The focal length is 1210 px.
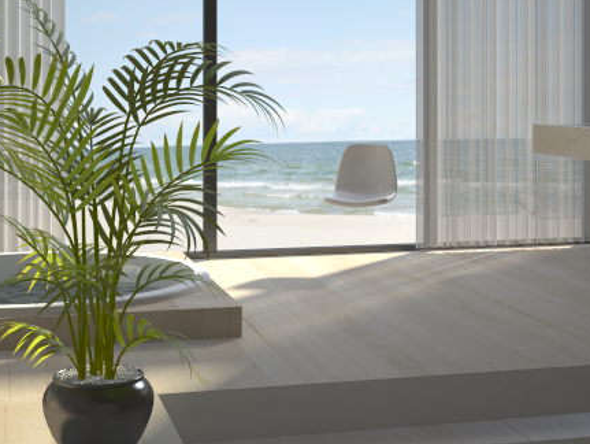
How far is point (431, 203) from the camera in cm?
736

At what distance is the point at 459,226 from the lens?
7.44m

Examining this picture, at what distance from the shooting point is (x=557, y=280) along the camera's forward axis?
637cm

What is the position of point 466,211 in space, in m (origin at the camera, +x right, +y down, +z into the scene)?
(1.04, -0.06, 7.40)

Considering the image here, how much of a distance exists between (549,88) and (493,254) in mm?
1104

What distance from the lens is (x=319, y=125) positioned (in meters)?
17.5

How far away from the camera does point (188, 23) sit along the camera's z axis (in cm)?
1717

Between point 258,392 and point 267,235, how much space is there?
1348 centimetres

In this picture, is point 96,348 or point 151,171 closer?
point 96,348

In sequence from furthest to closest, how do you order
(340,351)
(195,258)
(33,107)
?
(195,258) > (340,351) > (33,107)

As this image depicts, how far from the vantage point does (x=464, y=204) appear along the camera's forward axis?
24.3 ft

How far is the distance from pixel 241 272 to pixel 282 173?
10961mm

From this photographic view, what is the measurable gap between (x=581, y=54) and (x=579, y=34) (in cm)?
12

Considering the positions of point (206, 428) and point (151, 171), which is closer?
point (206, 428)

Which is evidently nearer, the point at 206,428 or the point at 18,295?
the point at 206,428

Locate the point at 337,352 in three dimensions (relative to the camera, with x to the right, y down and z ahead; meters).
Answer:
(0.16, 0.49, 4.72)

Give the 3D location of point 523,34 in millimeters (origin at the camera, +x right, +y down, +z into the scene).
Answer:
(1412, -1148, 7373)

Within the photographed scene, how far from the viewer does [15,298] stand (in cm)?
580

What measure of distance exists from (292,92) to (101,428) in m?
14.4

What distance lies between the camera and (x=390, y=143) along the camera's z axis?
57.7 feet

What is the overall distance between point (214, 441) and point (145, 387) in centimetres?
87

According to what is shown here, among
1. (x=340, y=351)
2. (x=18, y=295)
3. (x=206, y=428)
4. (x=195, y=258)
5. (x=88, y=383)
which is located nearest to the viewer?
(x=88, y=383)

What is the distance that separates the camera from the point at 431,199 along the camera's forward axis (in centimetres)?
736
